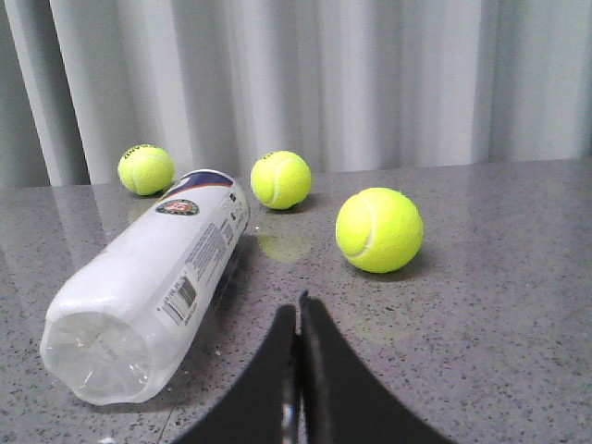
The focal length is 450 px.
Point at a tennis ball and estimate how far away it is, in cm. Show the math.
Pixel: (379, 226)
Edges: (336, 230), (423, 230)
Span in pixels = 423 - 336 = 87 px
Physical span ≈ 6.6 cm
Depth = focal length * physical span / span in pixels = 450 * 6.6 / 87 = 34.1 cm
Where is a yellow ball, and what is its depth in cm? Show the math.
Pixel: (146, 166)
Edges: (135, 191), (157, 147)
Span in pixels = sqrt((157 - 135)^2 + (191 - 147)^2) = 49 px
Physical span ≈ 6.6 cm
Depth = focal length * physical span / span in pixels = 450 * 6.6 / 49 = 60.6 cm
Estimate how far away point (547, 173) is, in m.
0.591
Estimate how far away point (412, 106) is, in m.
0.658
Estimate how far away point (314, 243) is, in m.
0.427
